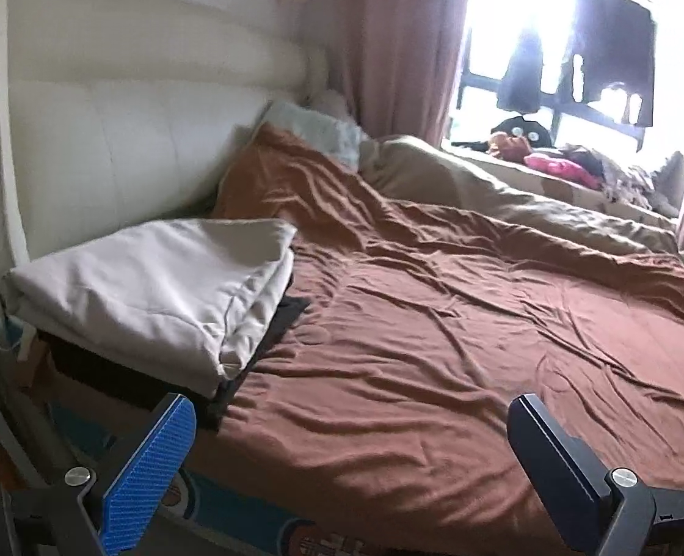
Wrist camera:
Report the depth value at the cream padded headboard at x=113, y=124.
0.651 m
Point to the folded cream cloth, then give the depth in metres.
x=156, y=283, 0.402 m
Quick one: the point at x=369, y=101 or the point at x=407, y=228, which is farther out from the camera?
the point at x=369, y=101
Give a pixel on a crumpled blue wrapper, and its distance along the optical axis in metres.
No crumpled blue wrapper in view, so I can't say.
